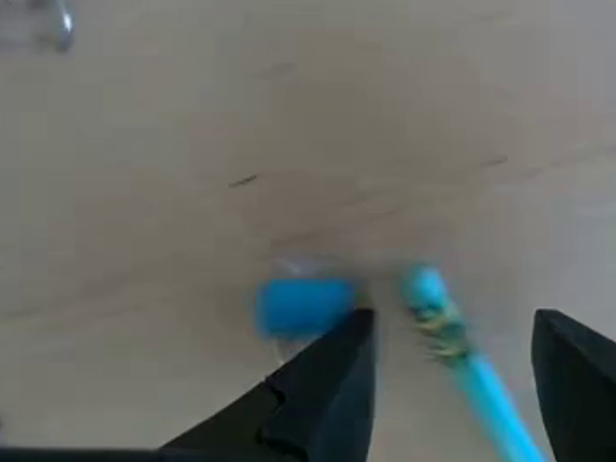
Say which is nearer to the lens: pixel [227, 86] or pixel [527, 422]. pixel [227, 86]
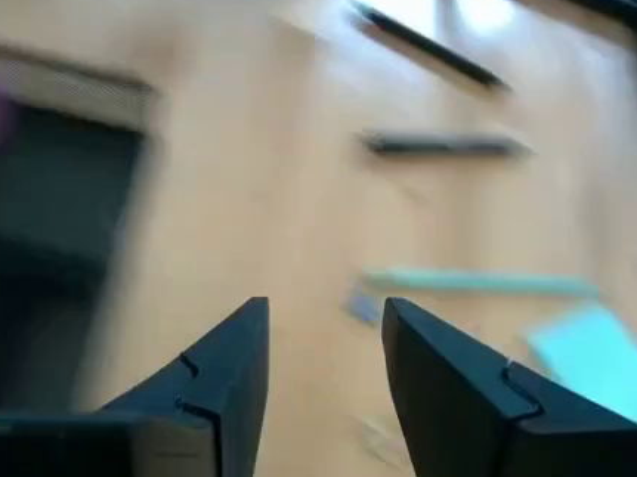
Say which is nearer to the lens: pixel [182, 203] or pixel [529, 31]. pixel [182, 203]
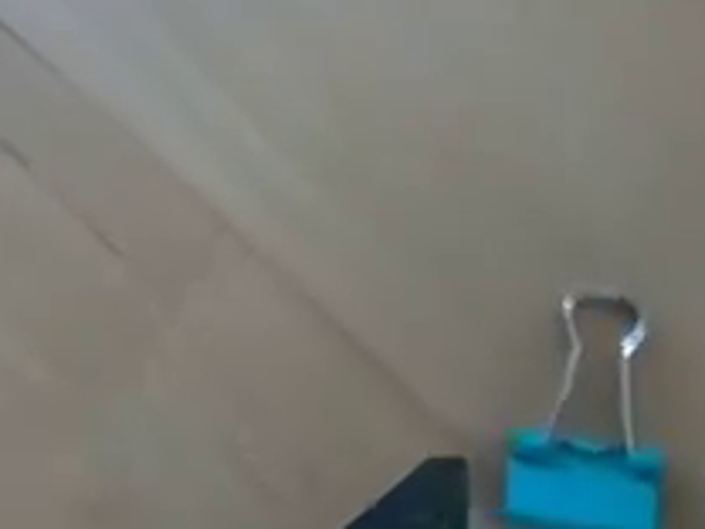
Say which is nearer to the lens: pixel [25, 412] or pixel [418, 483]. pixel [418, 483]
